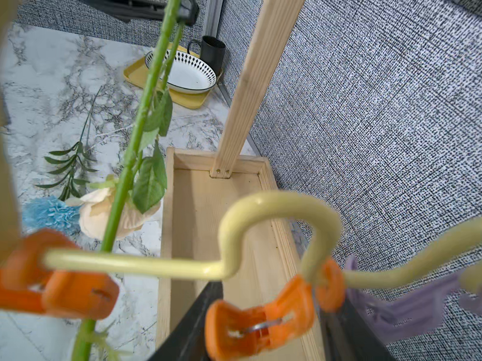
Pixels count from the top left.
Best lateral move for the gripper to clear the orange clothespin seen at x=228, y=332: right.
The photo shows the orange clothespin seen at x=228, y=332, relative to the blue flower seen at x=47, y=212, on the right.
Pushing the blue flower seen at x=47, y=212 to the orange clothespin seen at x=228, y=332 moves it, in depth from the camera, closer
